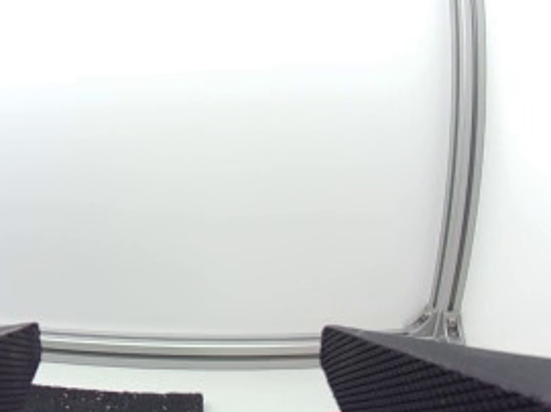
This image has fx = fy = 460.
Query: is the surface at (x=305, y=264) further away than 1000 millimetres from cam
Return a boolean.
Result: False
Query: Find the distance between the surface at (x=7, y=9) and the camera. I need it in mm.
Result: 521 millimetres
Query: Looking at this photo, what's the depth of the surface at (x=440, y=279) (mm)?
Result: 675 millimetres
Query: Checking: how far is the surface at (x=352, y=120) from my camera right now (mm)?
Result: 636 millimetres
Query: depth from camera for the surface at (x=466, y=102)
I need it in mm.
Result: 614 millimetres
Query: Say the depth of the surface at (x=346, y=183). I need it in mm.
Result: 651 millimetres
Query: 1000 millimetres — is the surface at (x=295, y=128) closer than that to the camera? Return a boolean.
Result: True
